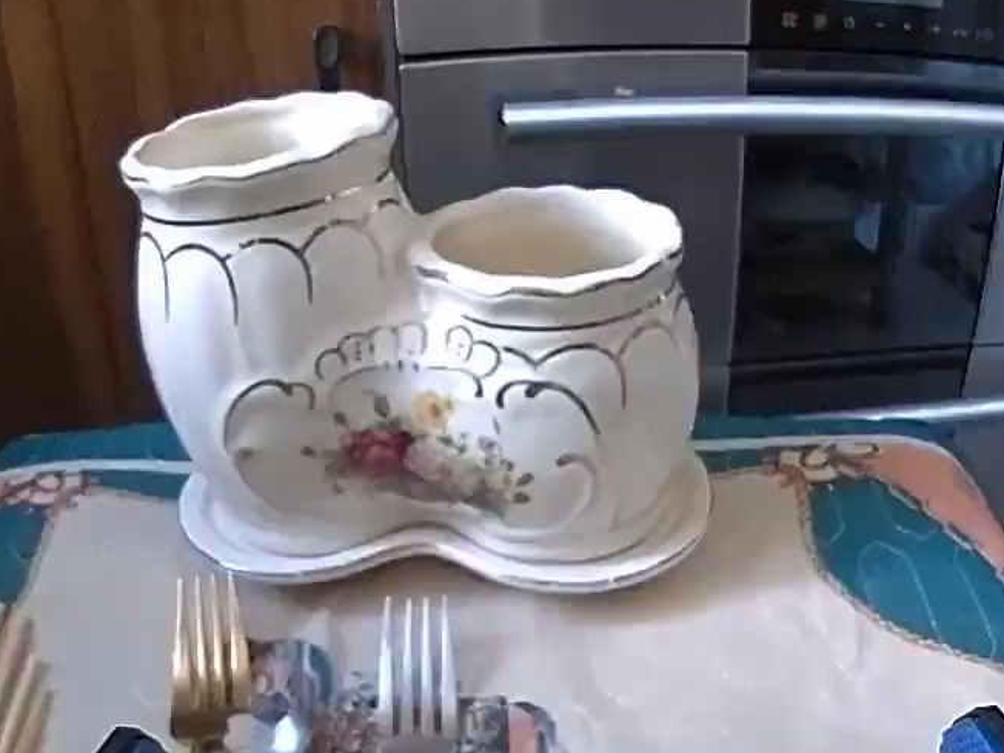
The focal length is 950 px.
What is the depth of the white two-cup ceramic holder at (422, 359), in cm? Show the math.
Actual span ~ 16.3 cm
Edge pixels: (148, 366), (694, 322)
Span in the image = sqrt((694 - 148)**2 + (366 - 322)**2) = 548 px
Depth = focal length * actual span / span in the image = 950 * 16.3 / 548 = 28.3 cm
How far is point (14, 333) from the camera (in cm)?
51.6
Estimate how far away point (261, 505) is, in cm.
28.9
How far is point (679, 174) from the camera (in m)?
0.540
